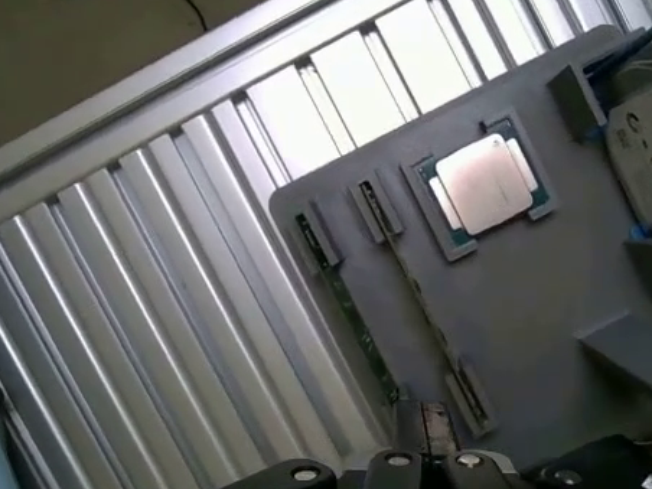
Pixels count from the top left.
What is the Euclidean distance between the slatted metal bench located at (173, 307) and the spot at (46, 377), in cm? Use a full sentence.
The slatted metal bench located at (173, 307) and the spot at (46, 377) are 8.5 cm apart.
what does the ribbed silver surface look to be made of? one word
Metal
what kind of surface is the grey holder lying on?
a ridged metal surface
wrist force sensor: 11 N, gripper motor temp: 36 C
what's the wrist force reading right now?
11 N
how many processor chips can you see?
There is one processor chip.
